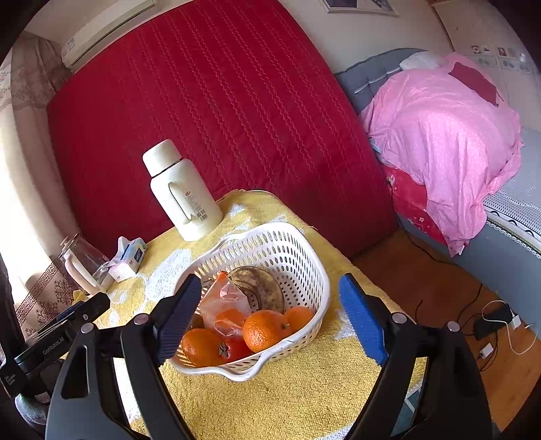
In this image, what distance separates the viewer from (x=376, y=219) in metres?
1.10

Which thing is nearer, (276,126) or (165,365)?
(165,365)

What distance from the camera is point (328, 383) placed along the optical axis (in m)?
0.13

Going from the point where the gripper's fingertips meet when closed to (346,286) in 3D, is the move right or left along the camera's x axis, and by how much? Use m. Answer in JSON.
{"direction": "right", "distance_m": 0.043}

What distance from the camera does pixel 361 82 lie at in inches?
43.35

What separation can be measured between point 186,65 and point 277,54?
494mm

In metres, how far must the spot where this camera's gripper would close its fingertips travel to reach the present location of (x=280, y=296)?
0.10

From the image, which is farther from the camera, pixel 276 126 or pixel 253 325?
pixel 276 126

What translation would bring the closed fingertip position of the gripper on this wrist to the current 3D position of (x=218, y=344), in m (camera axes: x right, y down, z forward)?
(-0.044, 0.071, 0.027)

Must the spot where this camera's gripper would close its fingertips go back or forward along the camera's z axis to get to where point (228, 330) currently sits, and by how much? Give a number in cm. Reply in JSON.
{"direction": "forward", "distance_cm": 3.2}

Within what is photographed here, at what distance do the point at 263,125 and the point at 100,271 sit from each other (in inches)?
36.47

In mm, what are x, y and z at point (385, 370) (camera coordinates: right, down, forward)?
(39, 49, 48)

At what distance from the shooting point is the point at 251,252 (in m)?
0.27

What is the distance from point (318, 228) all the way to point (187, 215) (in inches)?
30.56

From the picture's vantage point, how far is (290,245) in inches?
9.66

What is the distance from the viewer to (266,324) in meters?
0.15

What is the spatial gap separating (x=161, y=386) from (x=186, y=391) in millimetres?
201

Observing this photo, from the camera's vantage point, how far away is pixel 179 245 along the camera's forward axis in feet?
1.64

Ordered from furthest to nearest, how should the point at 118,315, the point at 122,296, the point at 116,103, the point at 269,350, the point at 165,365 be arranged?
the point at 116,103
the point at 122,296
the point at 118,315
the point at 165,365
the point at 269,350

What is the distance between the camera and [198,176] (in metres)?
0.47

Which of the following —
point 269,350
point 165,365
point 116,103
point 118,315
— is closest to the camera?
point 269,350

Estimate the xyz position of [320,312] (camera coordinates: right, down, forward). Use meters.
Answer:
(0.035, 0.061, 0.128)

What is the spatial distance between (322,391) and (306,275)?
0.12 meters

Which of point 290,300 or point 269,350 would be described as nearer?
point 269,350

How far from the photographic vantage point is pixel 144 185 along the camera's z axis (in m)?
0.94

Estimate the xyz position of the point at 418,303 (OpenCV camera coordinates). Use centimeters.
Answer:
(68.6, 36.9, 71.3)

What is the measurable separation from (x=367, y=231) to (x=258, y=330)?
112.3 cm
